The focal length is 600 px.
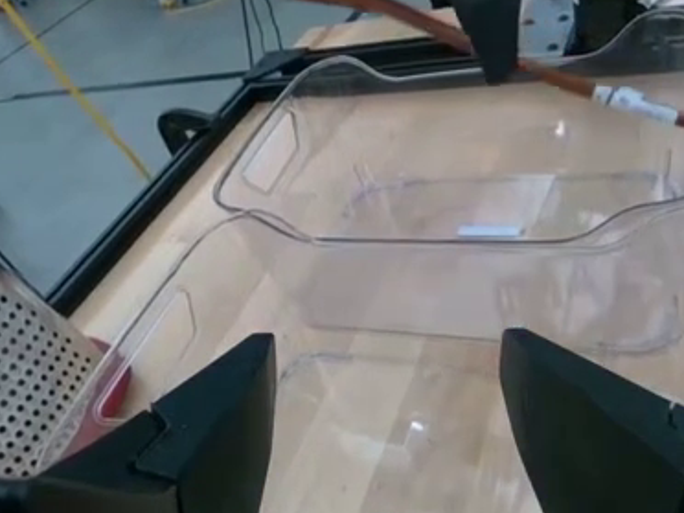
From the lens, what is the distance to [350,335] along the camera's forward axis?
1.235 ft

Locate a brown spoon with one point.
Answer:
[572, 79]

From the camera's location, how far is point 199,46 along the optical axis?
349.9 cm

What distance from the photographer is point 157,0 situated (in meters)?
4.509

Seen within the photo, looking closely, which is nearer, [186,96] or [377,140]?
[377,140]

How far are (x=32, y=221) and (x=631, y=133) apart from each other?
2.807 meters

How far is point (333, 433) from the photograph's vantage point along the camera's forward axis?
329 mm

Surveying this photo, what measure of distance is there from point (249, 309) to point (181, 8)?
4360 millimetres

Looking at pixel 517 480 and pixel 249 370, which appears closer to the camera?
pixel 249 370

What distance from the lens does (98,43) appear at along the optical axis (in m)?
4.219

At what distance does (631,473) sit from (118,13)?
519.3cm

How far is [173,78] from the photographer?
10.680ft

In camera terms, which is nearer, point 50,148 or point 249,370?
point 249,370

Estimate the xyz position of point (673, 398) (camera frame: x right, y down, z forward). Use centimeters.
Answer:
(15.7, 6.7, 28.5)

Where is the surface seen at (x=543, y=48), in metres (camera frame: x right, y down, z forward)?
(0.177, -0.183, 0.525)

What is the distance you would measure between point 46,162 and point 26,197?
1.058ft

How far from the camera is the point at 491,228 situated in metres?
0.411

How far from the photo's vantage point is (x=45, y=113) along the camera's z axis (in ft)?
12.483
